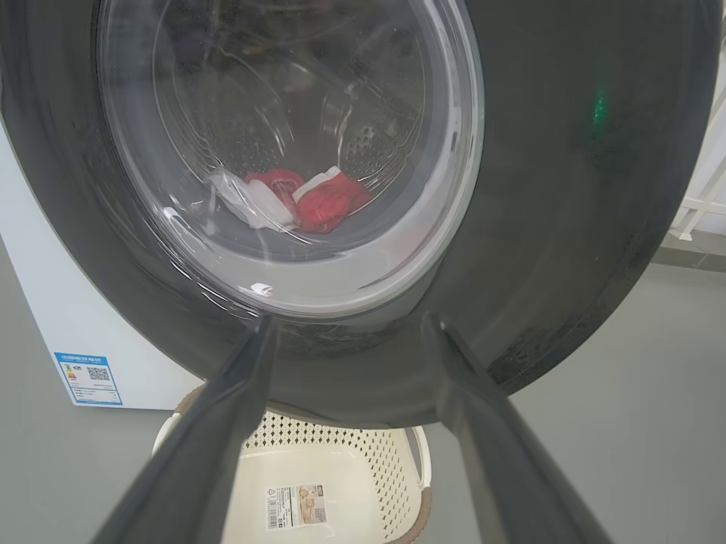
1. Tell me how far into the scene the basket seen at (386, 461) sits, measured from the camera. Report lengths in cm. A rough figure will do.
~53 cm
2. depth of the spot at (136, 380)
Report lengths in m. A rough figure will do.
~0.53 m
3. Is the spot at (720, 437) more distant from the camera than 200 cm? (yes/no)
no
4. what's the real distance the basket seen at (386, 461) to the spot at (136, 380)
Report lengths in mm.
~393 mm
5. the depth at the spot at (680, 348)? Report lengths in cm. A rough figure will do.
~104 cm
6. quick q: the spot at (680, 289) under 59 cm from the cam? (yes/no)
no
